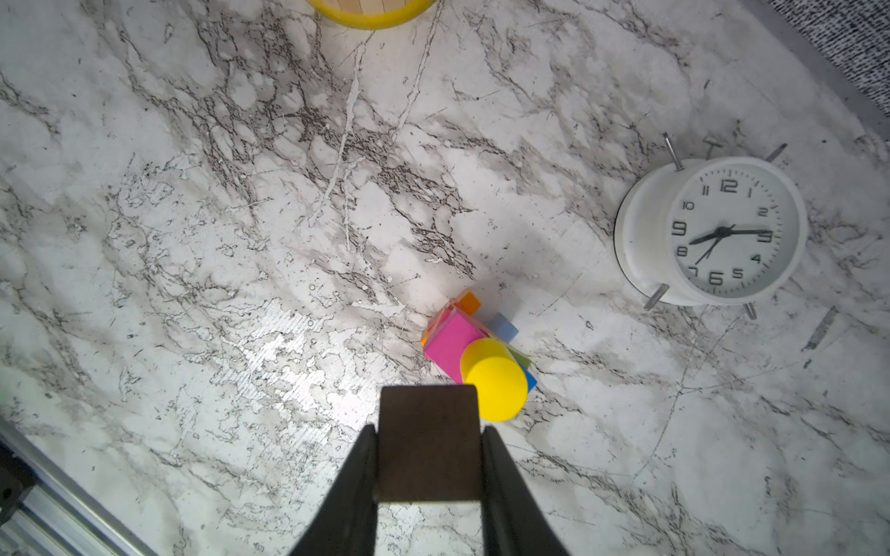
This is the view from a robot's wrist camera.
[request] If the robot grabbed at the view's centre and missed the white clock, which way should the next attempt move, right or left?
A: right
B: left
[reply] A
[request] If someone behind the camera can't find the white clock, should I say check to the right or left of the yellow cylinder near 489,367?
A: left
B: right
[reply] B
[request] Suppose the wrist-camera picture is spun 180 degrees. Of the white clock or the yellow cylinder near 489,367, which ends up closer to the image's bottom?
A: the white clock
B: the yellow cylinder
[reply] A
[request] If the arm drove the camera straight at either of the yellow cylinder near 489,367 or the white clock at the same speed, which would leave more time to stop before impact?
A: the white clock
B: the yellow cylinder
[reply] A
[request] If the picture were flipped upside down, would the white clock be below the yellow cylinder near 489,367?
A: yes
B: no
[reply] A
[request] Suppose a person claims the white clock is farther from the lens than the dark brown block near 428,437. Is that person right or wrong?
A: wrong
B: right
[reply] B
